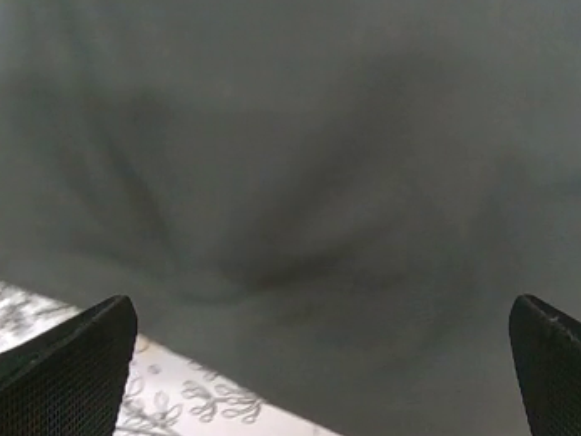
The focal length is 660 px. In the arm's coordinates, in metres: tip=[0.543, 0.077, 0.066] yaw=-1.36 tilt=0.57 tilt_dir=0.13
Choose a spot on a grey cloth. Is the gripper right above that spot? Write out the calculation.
Grey cloth: pixel (329, 84)
Where the gripper would land: (315, 241)
Error right in the image ≈ 0.004 m
Error up in the image ≈ 0.045 m
Image right, in the arm's axes = (cos(yaw), sin(yaw)) = (cos(-1.36), sin(-1.36)) = (0.209, -0.978)
Image up, in the arm's axes = (-sin(yaw), cos(yaw)) = (0.978, 0.209)
Move = error right · image right + error up · image up = 0.004 · (0.209, -0.978) + 0.045 · (0.978, 0.209) = (0.045, 0.005) m
New position = tip + move = (0.543, 0.077) + (0.045, 0.005) = (0.588, 0.082) m
Distance to move = √(0.045² + 0.005²) = 0.045 m
Lined up (within 0.02 m)? 0.045 ≥ 0.02, so no
